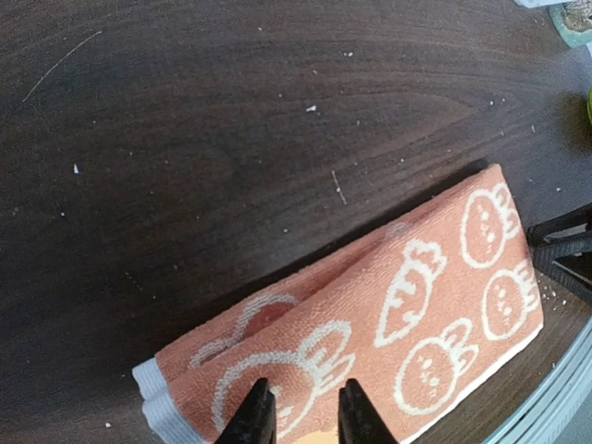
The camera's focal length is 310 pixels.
What's the camera depth reading for point x=474, y=175? 7.2 inches
What's the camera depth reading for point x=156, y=222? 5.1 inches
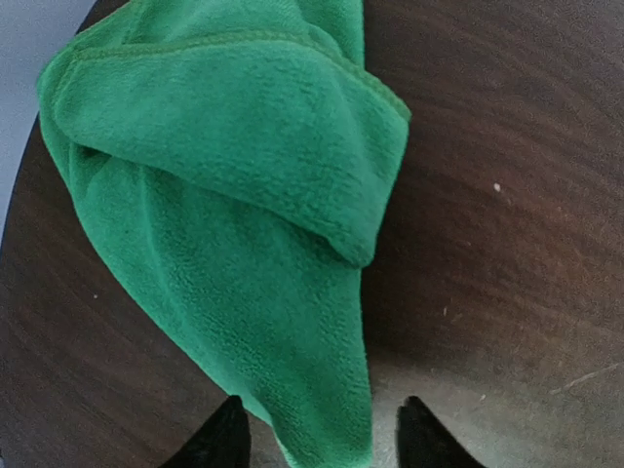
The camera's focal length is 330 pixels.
What's the camera depth reading for point x=235, y=425? 3.2 inches
What's the camera depth reading for point x=314, y=320? 3.7 inches
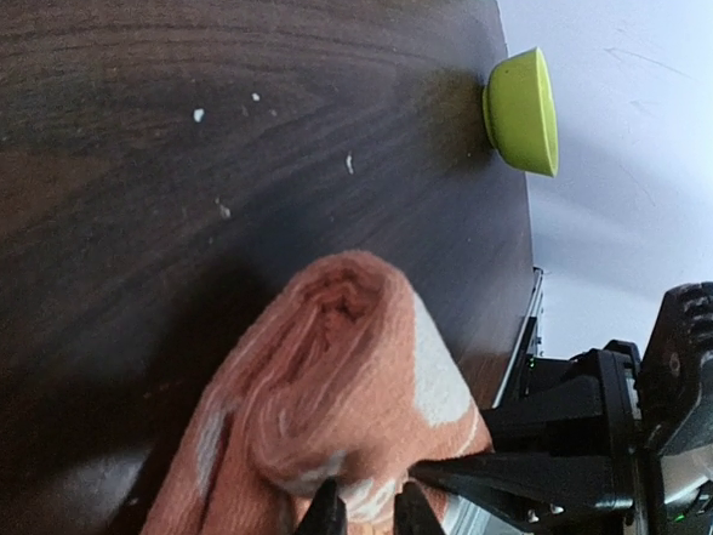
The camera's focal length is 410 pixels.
What's the camera depth reading for point x=180, y=345? 3.5 inches
What's the camera depth reading for point x=73, y=507? 2.4 inches
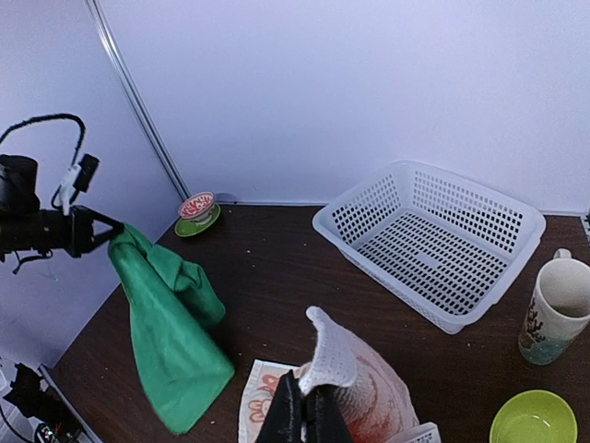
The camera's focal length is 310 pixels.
What's the camera depth reading for point x=501, y=74? 17.1 inches
What's the camera depth reading for point x=439, y=253? 21.2 inches
